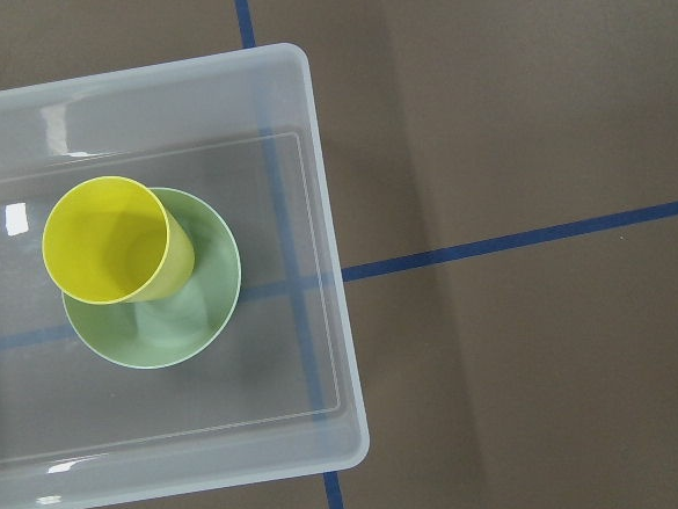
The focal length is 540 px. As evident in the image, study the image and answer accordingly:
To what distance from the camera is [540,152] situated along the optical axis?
40.7cm

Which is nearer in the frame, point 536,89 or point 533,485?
point 533,485

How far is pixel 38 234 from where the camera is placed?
406 millimetres

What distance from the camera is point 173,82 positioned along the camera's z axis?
13.06 inches

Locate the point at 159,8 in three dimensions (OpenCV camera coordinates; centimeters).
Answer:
(-14.4, -19.7, 42.9)

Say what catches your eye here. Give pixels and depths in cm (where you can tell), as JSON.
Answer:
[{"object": "yellow cup", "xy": [104, 238], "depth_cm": 37.2}, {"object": "frosted box", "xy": [334, 320]}, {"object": "mint-green bowl", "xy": [192, 313], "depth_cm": 39.3}]

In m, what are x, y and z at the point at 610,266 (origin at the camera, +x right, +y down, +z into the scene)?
(0.197, 0.008, 0.394)

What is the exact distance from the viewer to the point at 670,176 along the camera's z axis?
0.40 meters

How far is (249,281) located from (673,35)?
1.234 ft

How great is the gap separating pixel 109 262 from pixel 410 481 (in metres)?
0.26

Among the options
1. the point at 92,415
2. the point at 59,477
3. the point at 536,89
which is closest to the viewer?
the point at 59,477

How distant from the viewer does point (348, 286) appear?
1.298 feet

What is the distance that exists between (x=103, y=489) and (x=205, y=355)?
4.49 inches

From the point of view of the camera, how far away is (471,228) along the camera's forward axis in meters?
0.40

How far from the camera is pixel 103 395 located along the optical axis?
38.8cm

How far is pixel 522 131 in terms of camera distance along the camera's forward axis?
1.342 feet

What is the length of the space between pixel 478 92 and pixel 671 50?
0.15 m

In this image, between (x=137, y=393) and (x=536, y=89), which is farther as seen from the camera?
(x=536, y=89)
